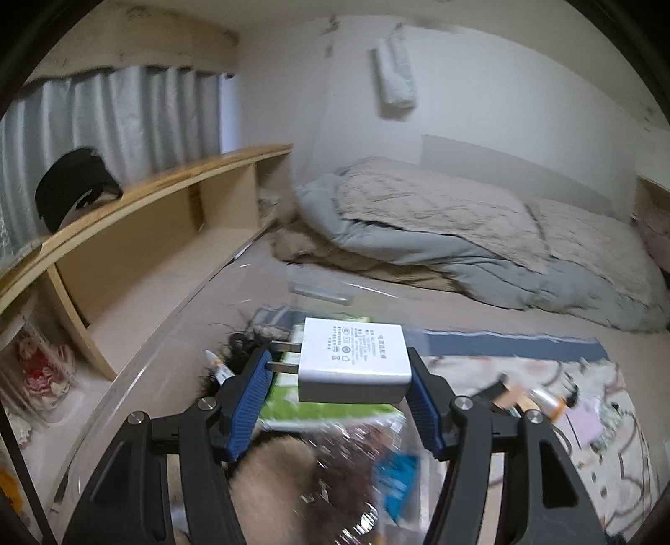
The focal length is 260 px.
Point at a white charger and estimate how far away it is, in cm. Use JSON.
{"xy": [351, 360], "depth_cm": 10.0}
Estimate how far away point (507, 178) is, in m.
0.853
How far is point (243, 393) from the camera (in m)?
0.081
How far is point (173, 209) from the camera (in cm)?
72.5
